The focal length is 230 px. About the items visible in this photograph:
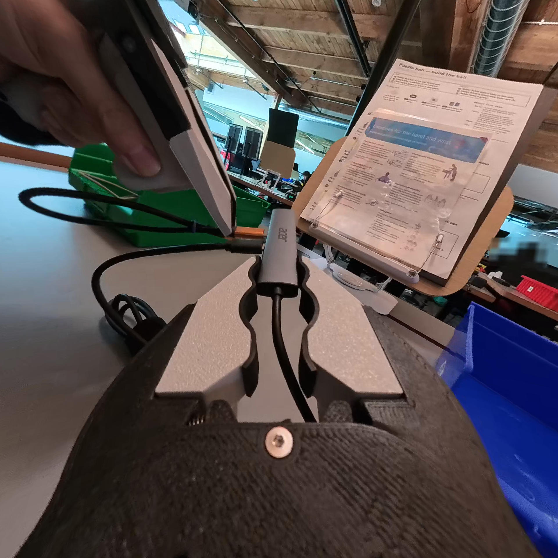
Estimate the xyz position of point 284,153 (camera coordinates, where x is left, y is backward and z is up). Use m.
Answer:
(-0.044, -1.937, 1.038)

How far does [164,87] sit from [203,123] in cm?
5.1

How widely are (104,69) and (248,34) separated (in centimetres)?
675.0

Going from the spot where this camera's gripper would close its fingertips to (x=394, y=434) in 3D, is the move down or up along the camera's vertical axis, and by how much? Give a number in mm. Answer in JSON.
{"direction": "down", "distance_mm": 51}

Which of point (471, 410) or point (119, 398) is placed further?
point (471, 410)

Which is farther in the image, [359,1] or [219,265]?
[359,1]

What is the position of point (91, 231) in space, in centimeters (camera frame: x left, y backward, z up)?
(27.1, -33.8, 6.8)

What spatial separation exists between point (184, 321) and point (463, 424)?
8.6 cm

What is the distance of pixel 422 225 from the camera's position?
41.6 centimetres

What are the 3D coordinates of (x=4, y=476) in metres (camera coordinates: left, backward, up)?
(0.129, -0.110, -0.093)

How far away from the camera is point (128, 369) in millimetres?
68

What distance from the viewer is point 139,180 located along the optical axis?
143 mm

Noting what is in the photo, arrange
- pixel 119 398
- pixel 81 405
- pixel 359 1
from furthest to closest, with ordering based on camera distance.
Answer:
pixel 359 1
pixel 81 405
pixel 119 398

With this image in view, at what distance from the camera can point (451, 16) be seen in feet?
7.885

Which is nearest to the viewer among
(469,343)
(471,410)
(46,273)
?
(469,343)

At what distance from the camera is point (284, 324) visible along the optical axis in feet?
1.015

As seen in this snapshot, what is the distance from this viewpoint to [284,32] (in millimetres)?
4941

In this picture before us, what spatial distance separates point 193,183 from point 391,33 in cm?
97.8

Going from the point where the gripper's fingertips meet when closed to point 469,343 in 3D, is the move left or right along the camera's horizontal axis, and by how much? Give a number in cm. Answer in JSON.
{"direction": "right", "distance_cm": 15.9}

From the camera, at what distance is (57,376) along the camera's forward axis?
15.6 centimetres

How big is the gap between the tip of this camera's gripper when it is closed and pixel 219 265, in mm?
262

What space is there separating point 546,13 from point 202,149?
486.6 cm

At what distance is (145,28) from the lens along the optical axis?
0.109 meters

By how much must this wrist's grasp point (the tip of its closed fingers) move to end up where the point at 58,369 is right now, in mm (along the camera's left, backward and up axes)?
(150, -7, -76)

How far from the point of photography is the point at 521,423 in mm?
302

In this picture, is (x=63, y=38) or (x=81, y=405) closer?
(x=63, y=38)

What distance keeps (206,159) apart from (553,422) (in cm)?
51.6
